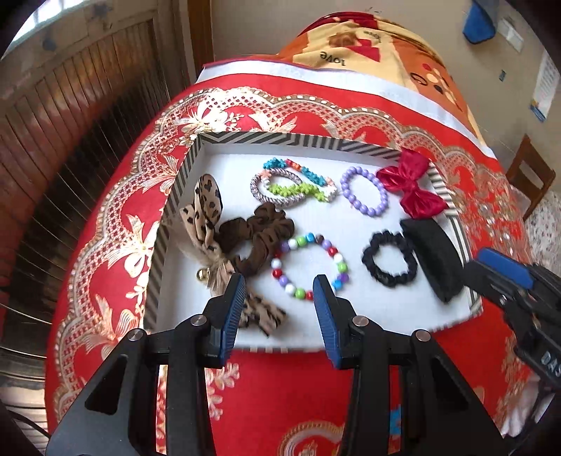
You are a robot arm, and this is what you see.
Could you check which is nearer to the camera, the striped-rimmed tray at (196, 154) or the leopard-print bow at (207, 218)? the leopard-print bow
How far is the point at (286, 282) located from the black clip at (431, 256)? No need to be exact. around 155 mm
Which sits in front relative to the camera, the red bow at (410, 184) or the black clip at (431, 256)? the black clip
